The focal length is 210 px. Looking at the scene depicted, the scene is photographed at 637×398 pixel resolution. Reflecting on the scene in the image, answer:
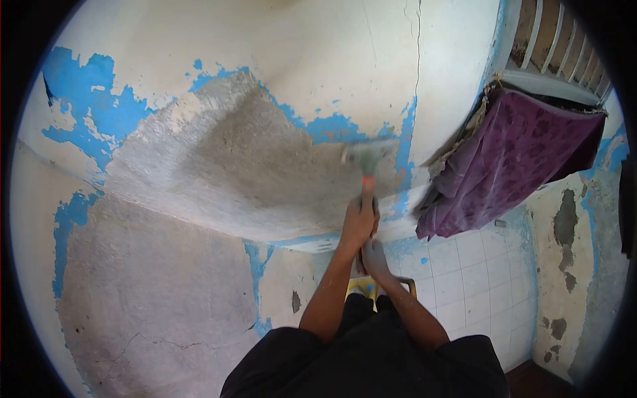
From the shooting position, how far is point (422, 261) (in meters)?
1.680

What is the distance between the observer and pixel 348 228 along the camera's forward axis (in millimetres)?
385

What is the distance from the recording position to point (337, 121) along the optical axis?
11.58 inches

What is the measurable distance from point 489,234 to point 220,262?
223.7cm

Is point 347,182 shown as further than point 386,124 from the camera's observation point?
Yes

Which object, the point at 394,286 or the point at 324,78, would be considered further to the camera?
the point at 394,286

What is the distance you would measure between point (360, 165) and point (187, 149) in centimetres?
31.5

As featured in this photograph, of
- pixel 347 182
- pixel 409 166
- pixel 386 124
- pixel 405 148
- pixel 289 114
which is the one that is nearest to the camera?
pixel 289 114

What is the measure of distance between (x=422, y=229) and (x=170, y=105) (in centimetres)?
87.8

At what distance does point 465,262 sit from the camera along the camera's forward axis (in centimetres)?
154.3

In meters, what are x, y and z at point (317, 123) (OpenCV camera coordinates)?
(-0.009, -0.127, 0.296)

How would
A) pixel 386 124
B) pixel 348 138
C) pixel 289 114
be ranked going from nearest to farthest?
1. pixel 289 114
2. pixel 386 124
3. pixel 348 138

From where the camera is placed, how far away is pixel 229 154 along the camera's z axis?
13.14 inches

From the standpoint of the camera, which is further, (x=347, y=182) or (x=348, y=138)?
(x=347, y=182)

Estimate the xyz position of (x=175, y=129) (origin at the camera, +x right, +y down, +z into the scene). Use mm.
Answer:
(-228, -120, 237)

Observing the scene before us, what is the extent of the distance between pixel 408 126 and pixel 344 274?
30.2 cm

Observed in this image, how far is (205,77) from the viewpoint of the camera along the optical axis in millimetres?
174

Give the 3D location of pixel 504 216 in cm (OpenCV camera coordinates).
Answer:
(191.3, 10.5, 151.7)

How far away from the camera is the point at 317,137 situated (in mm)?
330

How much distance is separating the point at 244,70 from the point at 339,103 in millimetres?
137

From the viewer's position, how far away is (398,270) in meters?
1.730

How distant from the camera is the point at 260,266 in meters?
1.066

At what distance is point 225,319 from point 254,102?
0.834m
